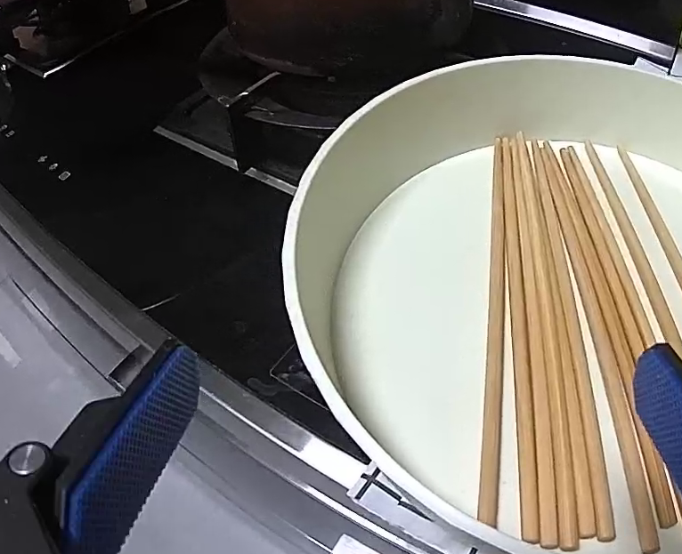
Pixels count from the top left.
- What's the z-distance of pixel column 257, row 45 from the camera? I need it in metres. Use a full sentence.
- The z-distance from the camera to pixel column 257, row 45 is 0.324 m.
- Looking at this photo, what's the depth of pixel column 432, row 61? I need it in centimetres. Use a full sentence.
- Pixel column 432, row 61 lies at roughly 33.2 cm from the camera.
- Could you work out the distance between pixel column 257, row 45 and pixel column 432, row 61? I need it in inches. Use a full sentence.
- The distance separating pixel column 257, row 45 and pixel column 432, row 61 is roughly 4.5 in.
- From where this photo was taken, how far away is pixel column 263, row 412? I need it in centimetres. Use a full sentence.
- From where the picture was taken, pixel column 263, row 412 is about 24.7 cm away.
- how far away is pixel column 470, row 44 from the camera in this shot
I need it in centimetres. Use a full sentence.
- From the lens, pixel column 470, row 44 is about 48.1 cm away.
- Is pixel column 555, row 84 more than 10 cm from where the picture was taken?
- yes
